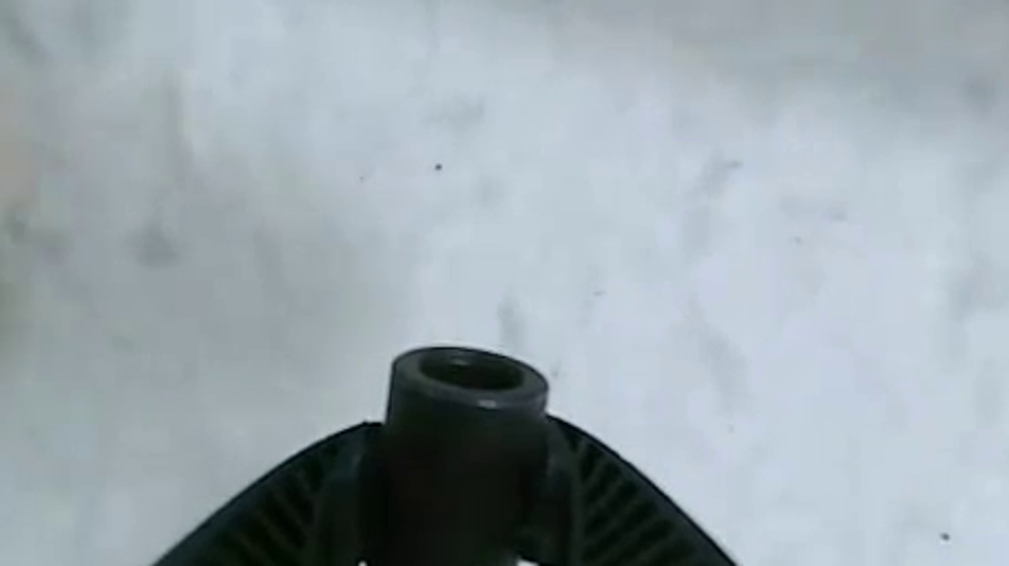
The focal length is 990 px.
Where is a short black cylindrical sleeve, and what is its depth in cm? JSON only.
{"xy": [450, 542], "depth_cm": 11.8}
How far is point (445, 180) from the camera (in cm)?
17.3
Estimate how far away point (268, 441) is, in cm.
17.3
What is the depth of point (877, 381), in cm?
17.6
